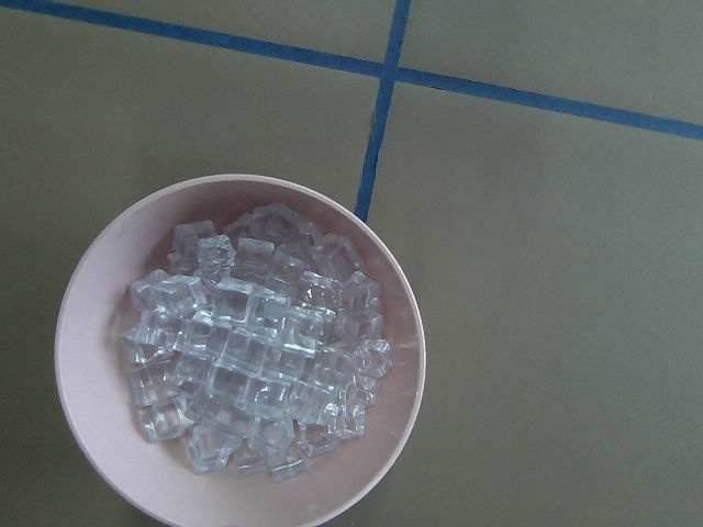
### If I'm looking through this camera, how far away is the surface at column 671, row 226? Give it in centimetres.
About 36.4 centimetres.

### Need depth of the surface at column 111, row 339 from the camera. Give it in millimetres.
The depth is 318 millimetres.

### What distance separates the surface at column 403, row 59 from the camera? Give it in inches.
14.1 inches or so.

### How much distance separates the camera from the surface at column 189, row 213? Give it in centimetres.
Maybe 30.8 centimetres.

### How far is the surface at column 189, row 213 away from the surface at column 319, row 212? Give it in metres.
It's about 0.080 metres.

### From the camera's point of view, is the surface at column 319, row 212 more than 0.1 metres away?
yes

